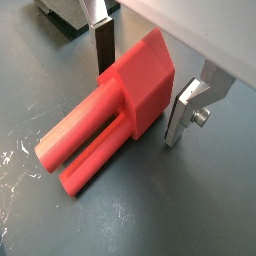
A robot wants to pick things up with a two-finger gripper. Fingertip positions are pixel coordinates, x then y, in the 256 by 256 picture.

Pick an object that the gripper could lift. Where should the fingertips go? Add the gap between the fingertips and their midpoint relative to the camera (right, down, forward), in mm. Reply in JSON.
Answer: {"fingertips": [[87, 83], [154, 133]], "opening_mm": 66, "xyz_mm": [-6, -13, 122]}

